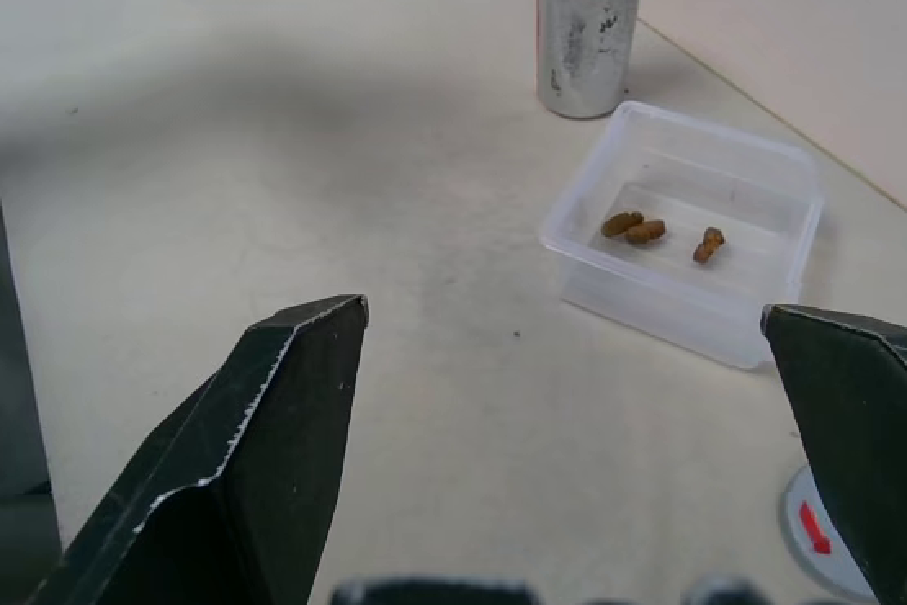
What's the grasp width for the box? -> 11.4 centimeters.
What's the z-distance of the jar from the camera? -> 32.7 centimeters.
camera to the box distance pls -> 32.0 centimeters.
